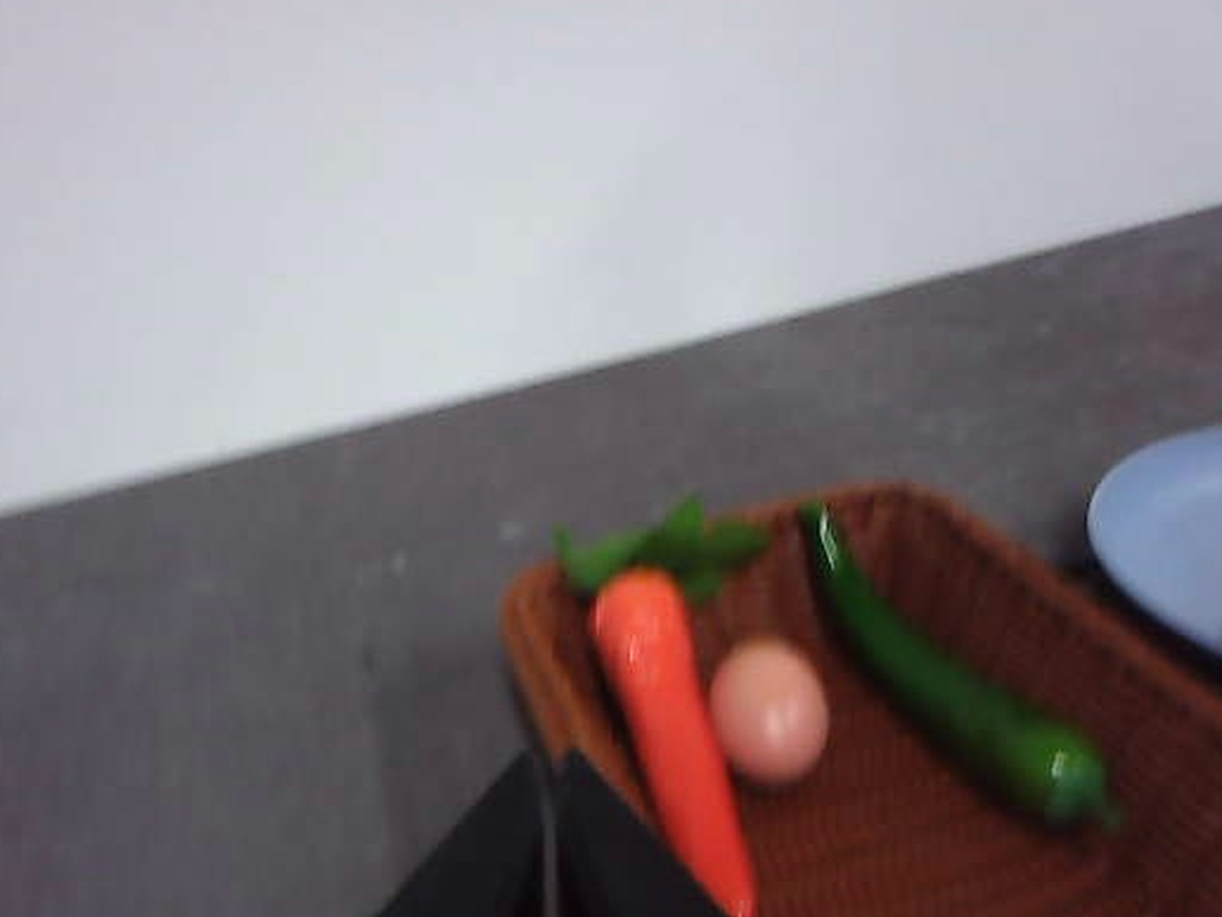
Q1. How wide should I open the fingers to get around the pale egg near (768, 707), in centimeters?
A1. 4 cm

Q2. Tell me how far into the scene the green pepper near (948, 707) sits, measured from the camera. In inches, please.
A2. 15 in

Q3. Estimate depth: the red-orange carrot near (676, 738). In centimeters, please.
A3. 37 cm

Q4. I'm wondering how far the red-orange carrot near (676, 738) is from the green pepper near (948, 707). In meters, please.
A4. 0.10 m

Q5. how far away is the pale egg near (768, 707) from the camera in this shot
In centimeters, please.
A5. 38 cm

